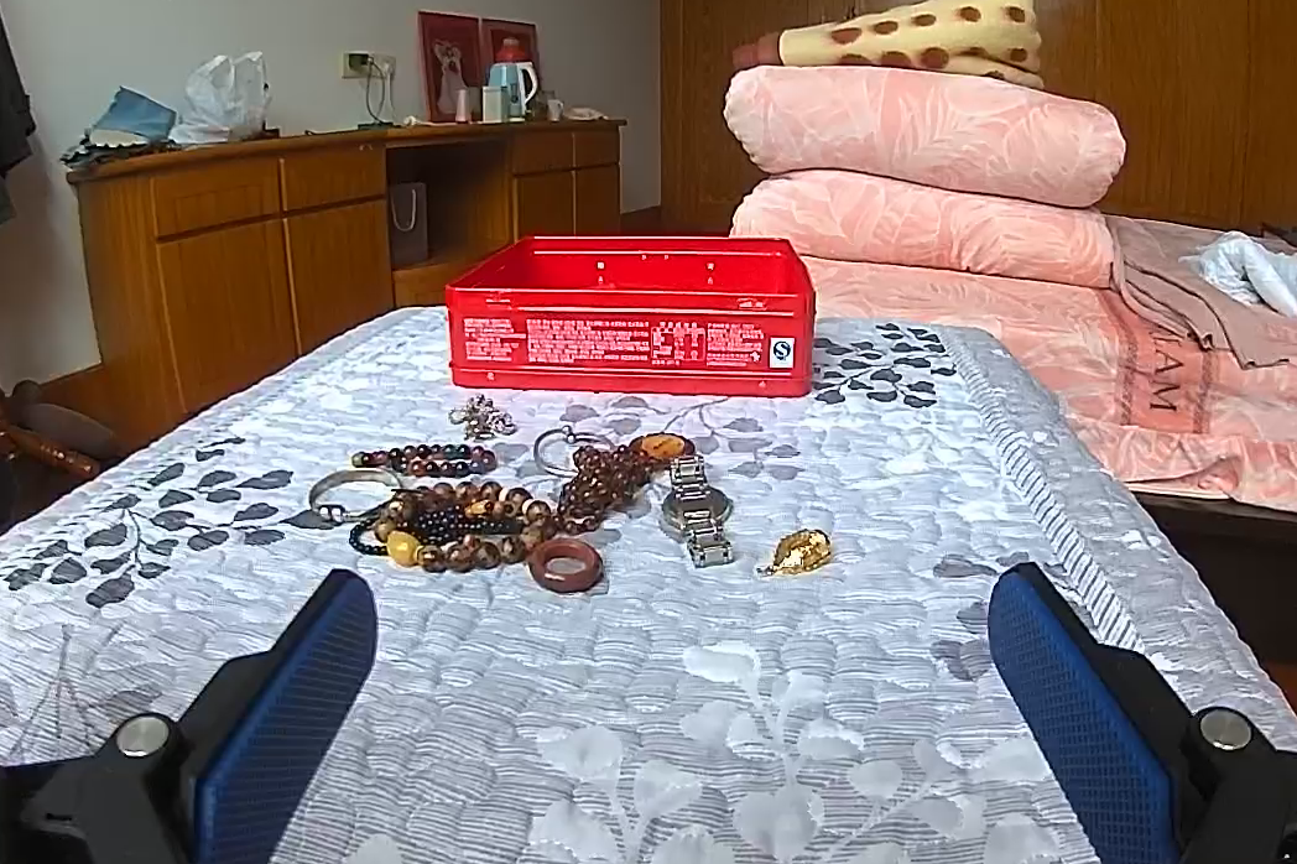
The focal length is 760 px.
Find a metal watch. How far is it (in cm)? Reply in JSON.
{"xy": [699, 518], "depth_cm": 33.9}
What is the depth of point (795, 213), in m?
1.22
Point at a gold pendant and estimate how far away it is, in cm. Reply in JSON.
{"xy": [798, 548], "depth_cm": 31.4}
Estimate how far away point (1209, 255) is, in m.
1.06
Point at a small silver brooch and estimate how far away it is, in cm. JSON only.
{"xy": [483, 416], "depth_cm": 45.0}
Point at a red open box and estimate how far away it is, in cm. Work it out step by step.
Position in the image: (631, 317)
Edges: (446, 311), (814, 319)
Apparent size = sqrt((814 - 446)**2 + (319 - 311)**2) = 368 px
True size ~ 24.2 cm
Depth = focal length * true size / apparent size = 760 * 24.2 / 368 = 50.0 cm
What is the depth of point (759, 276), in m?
0.70
